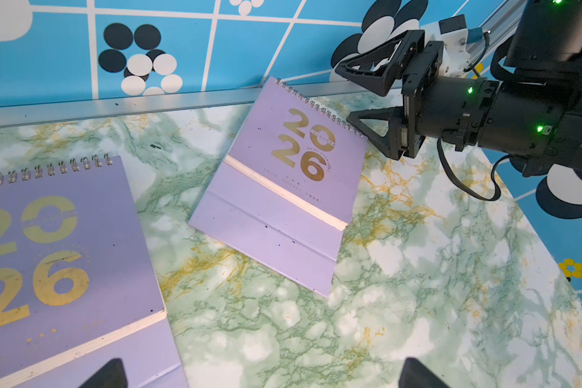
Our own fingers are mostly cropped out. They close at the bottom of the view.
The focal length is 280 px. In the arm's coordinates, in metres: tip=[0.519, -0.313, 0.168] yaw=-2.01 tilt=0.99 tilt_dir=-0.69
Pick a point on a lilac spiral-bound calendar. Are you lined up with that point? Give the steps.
Lilac spiral-bound calendar: at (17, 293)
Where the gripper would land if lowered vertically: (193, 371)
Gap right in the picture: about -0.122 m
Gap up in the picture: about 0.044 m
Picture right, in the arm's axes = (cos(yaw), sin(yaw)) = (cos(-2.01), sin(-2.01)) = (-0.425, -0.905)
Picture up, in the arm's axes = (-sin(yaw), cos(yaw)) = (0.905, -0.425)
Move = gap right * picture right + gap up * picture up = -0.122 * (-0.425, -0.905) + 0.044 * (0.905, -0.425) = (0.092, 0.092) m
Target = tip + move = (0.519, -0.313) + (0.092, 0.092) = (0.611, -0.221) m
Distance to move = sqrt(0.092^2 + 0.092^2) = 0.130 m
Lined up (within 0.02 m)? 0.130 >= 0.02, so no
